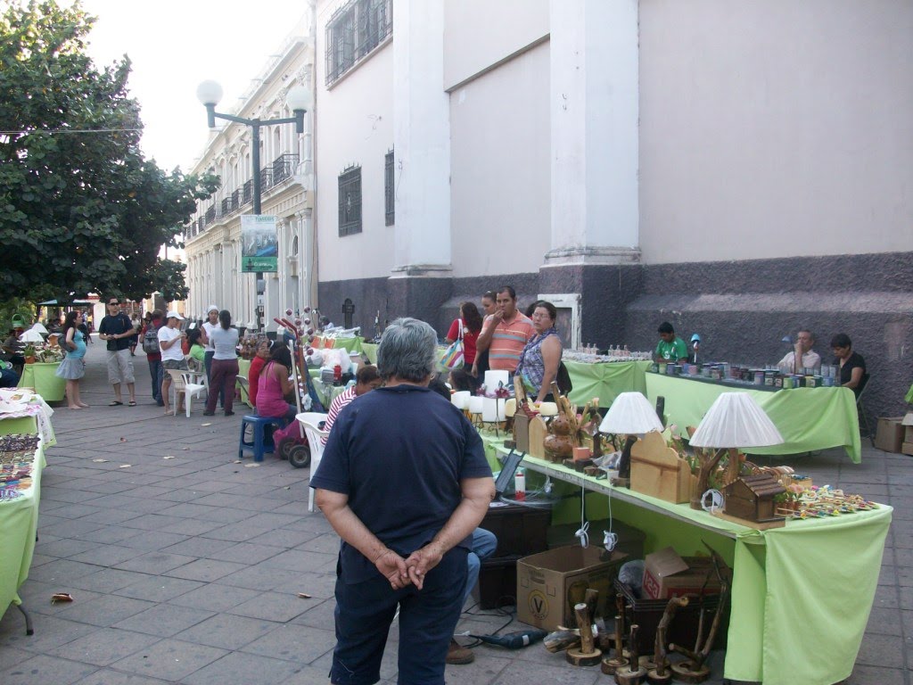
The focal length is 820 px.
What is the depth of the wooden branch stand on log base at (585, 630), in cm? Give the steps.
Opposite edges: (576, 604), (594, 665)
Real size ≈ 29.9 cm
Size in the image = sqrt((594 - 576)^2 + (665 - 604)^2) = 64 px
Distance = focal length * real size / size in the image = 820 * 29.9 / 64 = 383.1 cm
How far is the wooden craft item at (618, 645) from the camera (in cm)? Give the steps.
Opposite edges: (622, 618), (605, 674)
Real size ≈ 26.7 cm
Size in the image = sqrt((622 - 605)^2 + (674 - 618)^2) = 59 px
Distance = focal length * real size / size in the image = 820 * 26.7 / 59 = 371.1 cm
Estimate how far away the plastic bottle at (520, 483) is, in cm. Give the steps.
Opposite edges: (520, 469), (520, 500)
Real size ≈ 18.9 cm
Size in the image = 500 - 469 = 31 px
Distance = focal length * real size / size in the image = 820 * 18.9 / 31 = 499.9 cm
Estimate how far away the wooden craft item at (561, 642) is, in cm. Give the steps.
Opposite edges: (543, 646), (579, 634)
Real size ≈ 18.1 cm
Size in the image = sqrt((579 - 543)^2 + (646 - 634)^2) = 38 px
Distance = focal length * real size / size in the image = 820 * 18.1 / 38 = 390.6 cm
